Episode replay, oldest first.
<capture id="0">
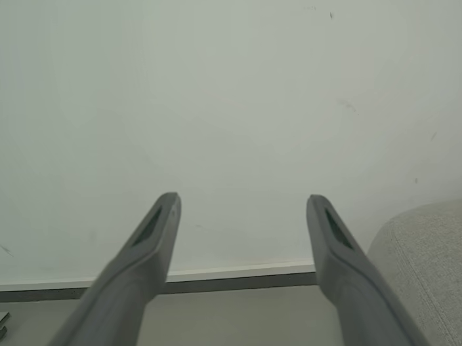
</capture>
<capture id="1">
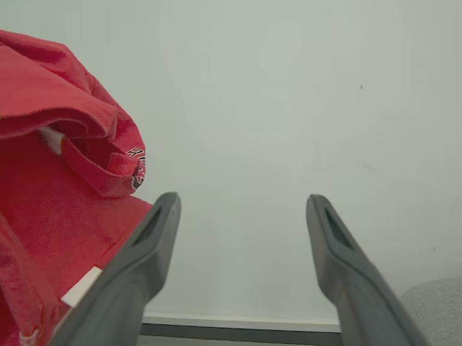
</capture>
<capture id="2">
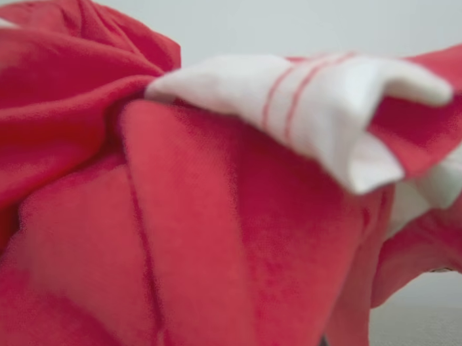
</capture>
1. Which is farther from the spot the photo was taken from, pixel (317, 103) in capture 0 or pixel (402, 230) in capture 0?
pixel (317, 103) in capture 0
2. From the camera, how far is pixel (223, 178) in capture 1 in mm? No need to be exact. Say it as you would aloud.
seven hundred ten millimetres
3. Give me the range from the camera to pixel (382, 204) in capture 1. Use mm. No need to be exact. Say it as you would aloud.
six hundred fifty-five millimetres
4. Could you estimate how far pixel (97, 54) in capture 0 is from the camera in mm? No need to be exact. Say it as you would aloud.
six hundred forty-six millimetres
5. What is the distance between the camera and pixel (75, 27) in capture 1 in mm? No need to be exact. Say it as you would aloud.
six hundred eighty-nine millimetres
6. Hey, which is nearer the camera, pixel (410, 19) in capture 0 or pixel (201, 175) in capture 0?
pixel (410, 19) in capture 0
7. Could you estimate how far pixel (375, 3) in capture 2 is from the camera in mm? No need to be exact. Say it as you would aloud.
five hundred eighty-nine millimetres
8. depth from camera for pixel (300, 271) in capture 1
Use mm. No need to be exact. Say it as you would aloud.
seven hundred thirty-six millimetres
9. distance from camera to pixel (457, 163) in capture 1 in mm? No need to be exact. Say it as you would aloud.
six hundred four millimetres
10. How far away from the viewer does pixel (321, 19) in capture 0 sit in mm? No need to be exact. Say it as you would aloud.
five hundred sixty-seven millimetres
